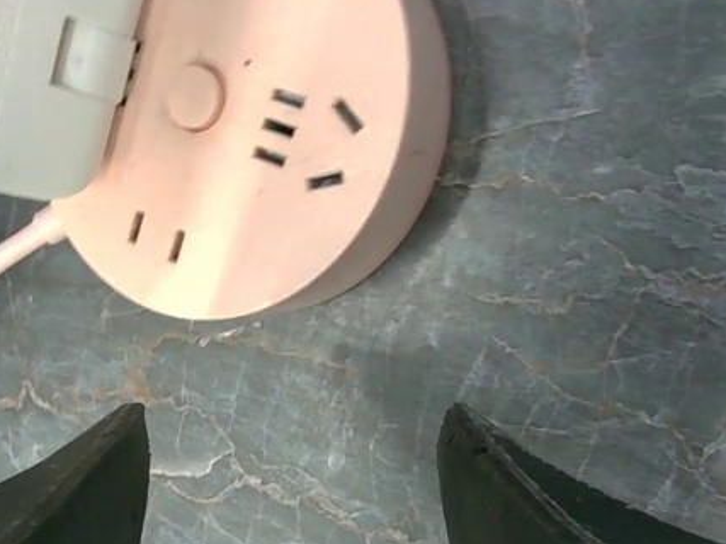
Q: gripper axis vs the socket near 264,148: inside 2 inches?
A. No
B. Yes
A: B. Yes
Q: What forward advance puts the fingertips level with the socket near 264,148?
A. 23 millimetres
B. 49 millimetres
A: B. 49 millimetres
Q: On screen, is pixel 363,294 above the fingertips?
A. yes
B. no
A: A. yes
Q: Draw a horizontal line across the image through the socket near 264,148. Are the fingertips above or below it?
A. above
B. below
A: B. below
